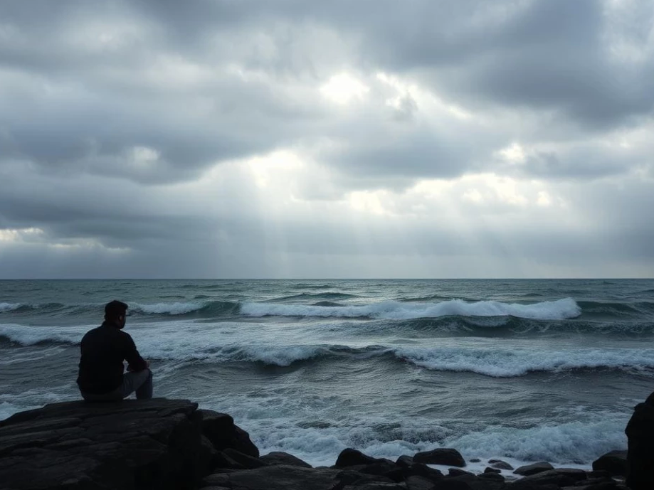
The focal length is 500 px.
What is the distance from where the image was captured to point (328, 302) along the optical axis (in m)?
43.1

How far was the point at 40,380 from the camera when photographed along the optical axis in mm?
14547

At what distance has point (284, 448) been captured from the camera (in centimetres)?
912

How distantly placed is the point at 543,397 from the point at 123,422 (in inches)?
413

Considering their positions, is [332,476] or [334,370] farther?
[334,370]

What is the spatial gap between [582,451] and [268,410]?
6268mm

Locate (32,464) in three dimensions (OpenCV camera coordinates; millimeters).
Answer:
(-2691, 2006, 4449)

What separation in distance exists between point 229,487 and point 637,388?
41.0ft

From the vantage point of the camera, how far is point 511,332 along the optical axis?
25.8 meters

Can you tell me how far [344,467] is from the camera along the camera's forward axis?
733cm

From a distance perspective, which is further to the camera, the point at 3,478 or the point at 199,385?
the point at 199,385

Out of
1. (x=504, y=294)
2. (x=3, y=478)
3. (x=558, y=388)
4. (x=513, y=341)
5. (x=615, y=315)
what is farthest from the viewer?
(x=504, y=294)

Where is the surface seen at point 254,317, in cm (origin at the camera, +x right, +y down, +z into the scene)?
(-496, 496, 3402)

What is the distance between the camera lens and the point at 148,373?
673 cm

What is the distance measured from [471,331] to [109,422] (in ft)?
76.6

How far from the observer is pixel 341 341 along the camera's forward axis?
73.4 feet

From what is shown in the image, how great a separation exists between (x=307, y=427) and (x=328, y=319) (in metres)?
22.4

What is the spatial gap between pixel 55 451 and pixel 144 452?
2.82ft

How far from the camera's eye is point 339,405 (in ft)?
39.3

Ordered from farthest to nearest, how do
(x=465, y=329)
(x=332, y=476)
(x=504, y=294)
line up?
(x=504, y=294), (x=465, y=329), (x=332, y=476)

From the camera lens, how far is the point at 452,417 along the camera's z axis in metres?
10.9

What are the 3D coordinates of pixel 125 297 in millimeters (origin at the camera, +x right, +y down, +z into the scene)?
(-21526, 5673, 52578)

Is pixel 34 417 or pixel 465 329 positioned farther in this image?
pixel 465 329
